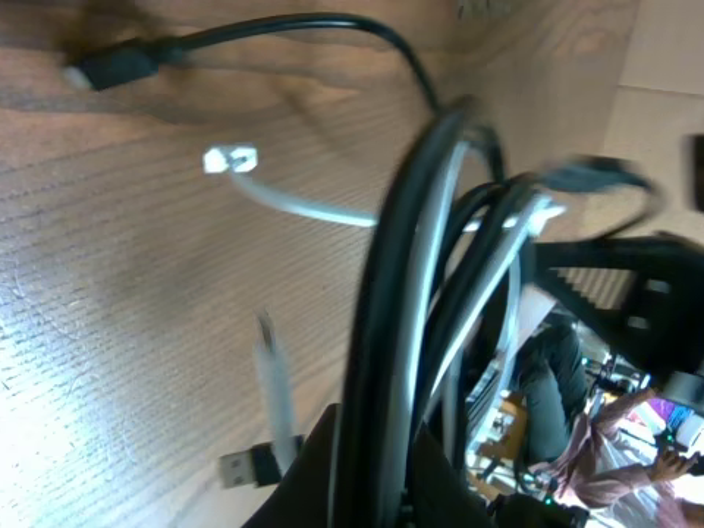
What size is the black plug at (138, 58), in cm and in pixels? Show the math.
Actual size: about 3.9 cm
Opposite edges: (67, 78), (179, 47)
Size in pixels = sqrt((179 - 67)^2 + (78 - 47)^2) = 116 px
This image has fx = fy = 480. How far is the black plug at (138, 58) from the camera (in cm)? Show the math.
Distance = focal length * actual size / size in pixels = 480 * 3.9 / 116 = 16.1 cm
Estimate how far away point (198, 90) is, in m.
0.181
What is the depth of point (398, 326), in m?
0.072
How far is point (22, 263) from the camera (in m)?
0.152
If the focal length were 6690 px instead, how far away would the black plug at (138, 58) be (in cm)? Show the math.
Distance = focal length * actual size / size in pixels = 6690 * 3.9 / 116 = 224.9 cm
